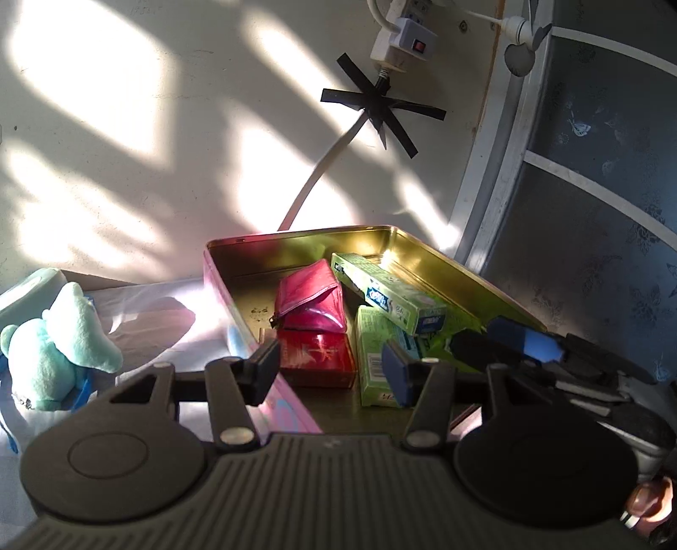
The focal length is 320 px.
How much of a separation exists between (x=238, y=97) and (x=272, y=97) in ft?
0.14

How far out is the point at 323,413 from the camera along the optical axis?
25.1cm

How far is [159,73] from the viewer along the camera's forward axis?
9.68 inches

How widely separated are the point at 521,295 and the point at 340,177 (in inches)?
16.37

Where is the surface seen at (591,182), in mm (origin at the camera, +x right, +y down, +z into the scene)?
(440, -150, 378)

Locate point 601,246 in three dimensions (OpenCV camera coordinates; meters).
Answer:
(0.454, -0.044, 0.382)

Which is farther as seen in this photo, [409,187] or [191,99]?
[409,187]

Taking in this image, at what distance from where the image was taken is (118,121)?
0.25 meters

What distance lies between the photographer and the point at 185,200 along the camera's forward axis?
34.0 cm

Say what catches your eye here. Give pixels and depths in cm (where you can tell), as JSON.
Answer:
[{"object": "white cloth", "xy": [160, 313], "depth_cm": 31.8}, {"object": "red box", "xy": [317, 358], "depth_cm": 27.4}, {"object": "teal plush toy", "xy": [55, 334]}, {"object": "toothpaste box", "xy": [389, 296], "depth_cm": 32.9}, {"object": "green box", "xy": [376, 360]}, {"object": "tin", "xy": [296, 246], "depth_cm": 42.4}]

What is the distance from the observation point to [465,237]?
1.946 ft

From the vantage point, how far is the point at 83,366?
193 millimetres

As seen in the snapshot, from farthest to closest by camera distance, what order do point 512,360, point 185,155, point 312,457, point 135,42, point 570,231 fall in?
point 570,231
point 185,155
point 135,42
point 512,360
point 312,457

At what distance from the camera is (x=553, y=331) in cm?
47.9

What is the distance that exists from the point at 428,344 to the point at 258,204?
26.5 centimetres

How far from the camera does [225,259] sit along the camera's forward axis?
0.37 meters

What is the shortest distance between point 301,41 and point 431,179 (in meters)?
0.33

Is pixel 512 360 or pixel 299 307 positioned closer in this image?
pixel 512 360
